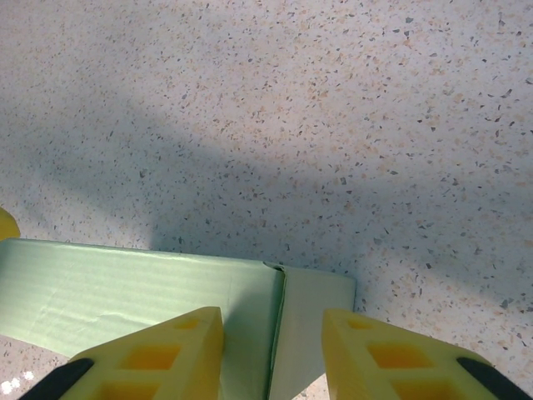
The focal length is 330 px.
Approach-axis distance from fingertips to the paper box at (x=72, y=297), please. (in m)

0.030 m

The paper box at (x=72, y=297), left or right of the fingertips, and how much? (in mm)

79 mm to the left

